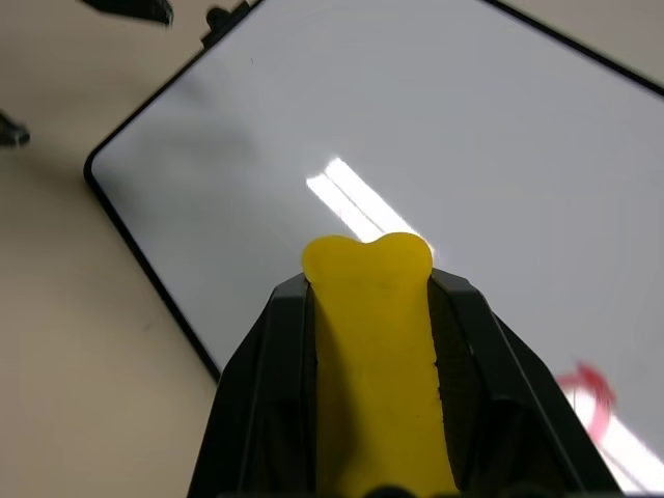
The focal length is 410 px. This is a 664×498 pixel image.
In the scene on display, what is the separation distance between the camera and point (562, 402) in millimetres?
61

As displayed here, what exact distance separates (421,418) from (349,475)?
18 mm

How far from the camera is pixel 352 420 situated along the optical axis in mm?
81

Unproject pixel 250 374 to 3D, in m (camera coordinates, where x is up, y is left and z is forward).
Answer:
(-0.020, 0.012, 0.066)

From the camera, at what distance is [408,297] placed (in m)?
0.092

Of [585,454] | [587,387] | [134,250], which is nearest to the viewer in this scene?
[585,454]

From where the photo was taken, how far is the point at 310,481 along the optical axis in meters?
0.067

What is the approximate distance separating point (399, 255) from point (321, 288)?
0.065ft

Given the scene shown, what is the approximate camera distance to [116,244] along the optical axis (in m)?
0.206

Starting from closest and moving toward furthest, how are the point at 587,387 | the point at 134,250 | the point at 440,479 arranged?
the point at 440,479, the point at 587,387, the point at 134,250

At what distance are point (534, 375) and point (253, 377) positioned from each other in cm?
4.5

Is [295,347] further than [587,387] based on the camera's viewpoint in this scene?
No

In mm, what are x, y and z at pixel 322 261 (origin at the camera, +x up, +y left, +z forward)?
(-3, 1, 94)

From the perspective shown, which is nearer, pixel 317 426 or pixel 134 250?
pixel 317 426

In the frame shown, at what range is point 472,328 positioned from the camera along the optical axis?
7.2 centimetres

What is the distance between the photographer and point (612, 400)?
0.146 meters

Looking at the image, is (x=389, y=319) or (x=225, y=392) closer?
(x=225, y=392)

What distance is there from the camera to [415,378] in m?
0.084

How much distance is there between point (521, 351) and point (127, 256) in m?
0.187

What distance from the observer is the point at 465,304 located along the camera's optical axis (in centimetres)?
7.9

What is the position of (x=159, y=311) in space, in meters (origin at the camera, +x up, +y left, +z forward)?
(-0.029, 0.078, 0.190)

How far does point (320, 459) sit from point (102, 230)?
0.180m
